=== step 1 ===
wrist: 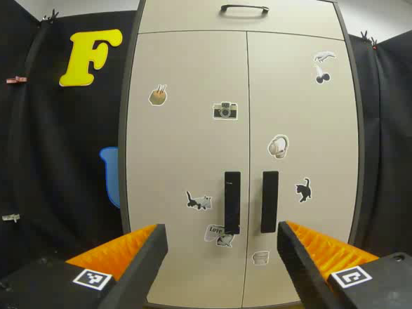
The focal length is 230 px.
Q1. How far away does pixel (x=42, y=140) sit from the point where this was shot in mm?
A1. 797 mm

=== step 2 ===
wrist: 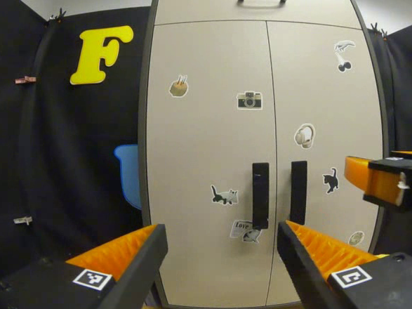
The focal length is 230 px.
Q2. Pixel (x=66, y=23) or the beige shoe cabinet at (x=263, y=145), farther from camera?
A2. Pixel (x=66, y=23)

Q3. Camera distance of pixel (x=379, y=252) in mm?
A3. 720 mm

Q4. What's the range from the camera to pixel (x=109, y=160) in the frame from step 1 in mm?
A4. 858 mm

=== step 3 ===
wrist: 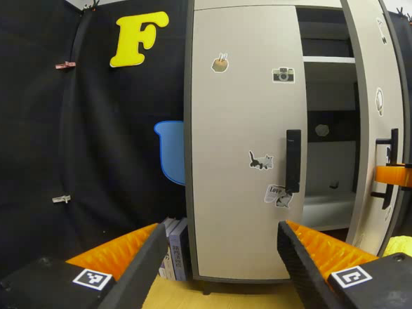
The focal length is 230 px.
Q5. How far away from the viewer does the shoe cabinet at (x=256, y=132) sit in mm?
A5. 466 mm

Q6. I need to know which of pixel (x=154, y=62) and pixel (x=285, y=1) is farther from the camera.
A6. Pixel (x=154, y=62)

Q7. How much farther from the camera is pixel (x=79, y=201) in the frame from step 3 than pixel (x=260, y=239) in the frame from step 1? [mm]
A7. 525 mm

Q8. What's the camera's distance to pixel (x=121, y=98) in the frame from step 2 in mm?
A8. 838 mm

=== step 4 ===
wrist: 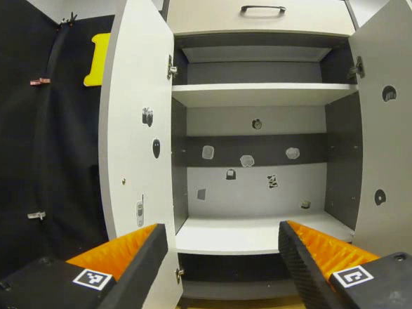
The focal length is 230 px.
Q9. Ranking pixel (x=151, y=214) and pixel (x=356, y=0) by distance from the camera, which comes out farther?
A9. Pixel (x=356, y=0)

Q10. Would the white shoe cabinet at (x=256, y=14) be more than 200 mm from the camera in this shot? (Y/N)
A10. Y

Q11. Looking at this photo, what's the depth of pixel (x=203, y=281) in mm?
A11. 649 mm

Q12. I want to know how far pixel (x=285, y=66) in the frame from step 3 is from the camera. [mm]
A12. 428 mm

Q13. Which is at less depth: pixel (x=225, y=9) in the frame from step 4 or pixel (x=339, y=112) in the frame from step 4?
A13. Pixel (x=225, y=9) in the frame from step 4

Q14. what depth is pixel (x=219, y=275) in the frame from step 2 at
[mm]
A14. 466 mm

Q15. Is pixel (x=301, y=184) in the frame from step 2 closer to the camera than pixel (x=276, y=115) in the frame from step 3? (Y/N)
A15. Y

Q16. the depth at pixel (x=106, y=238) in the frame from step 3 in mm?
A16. 1070 mm

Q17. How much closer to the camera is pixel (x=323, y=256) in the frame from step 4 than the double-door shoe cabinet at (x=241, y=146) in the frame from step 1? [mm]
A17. 346 mm

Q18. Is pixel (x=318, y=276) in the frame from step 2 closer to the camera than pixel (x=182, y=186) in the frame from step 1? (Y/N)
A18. Y

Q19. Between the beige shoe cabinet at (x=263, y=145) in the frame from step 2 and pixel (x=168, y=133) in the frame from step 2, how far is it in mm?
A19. 186 mm

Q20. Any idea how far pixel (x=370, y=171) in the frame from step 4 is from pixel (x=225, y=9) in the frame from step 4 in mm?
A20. 580 mm

